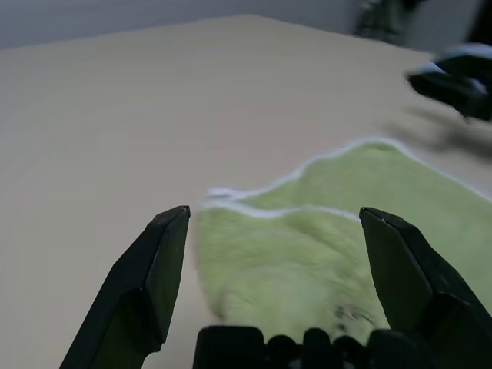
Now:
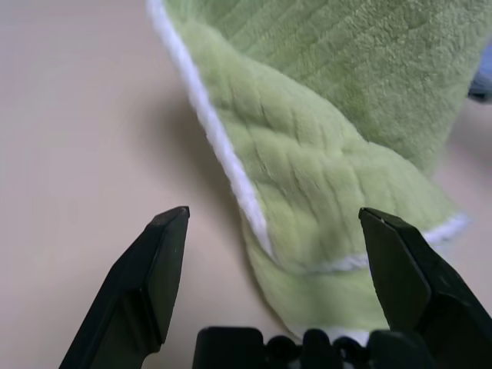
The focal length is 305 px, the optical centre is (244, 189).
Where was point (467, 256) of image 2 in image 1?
[471, 253]
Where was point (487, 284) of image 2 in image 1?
[488, 272]
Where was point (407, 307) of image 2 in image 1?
on the gripper
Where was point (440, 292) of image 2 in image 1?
on the gripper
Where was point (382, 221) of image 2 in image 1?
on the gripper
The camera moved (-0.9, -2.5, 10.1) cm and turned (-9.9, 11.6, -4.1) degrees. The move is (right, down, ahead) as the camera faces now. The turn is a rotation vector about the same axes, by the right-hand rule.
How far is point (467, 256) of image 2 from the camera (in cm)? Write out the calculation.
Match in image 1: (471, 253)
Lens distortion: small
Without the rotation = (471, 253) rotated by (9.9, -11.6, 4.1) degrees = (380, 207)
Parallax in x = 380 − 467 = -87 px
Pixels from centre = 380 − 244 = 136 px
Depth = (focal length × move right − pixels from centre × move ahead) / parallax = (305 × (-0.9) − 136 × 10.1) / (-87) = (-274.5 − 1373.6) / (-87) = -1648.1 / (-87) = 18.9 cm
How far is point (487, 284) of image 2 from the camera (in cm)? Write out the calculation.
Match in image 1: (488, 272)
Lens distortion: small
Without the rotation = (488, 272) rotated by (9.9, -11.6, 4.1) degrees = (390, 223)
Parallax in x = 390 − 487 = -97 px
Pixels from centre = 390 − 244 = 146 px
Depth = (focal length × move right − pixels from centre × move ahead) / parallax = (305 × (-0.9) − 146 × 10.1) / (-97) = (-274.5 − 1474.6) / (-97) = -1749.1 / (-97) = 18.0 cm
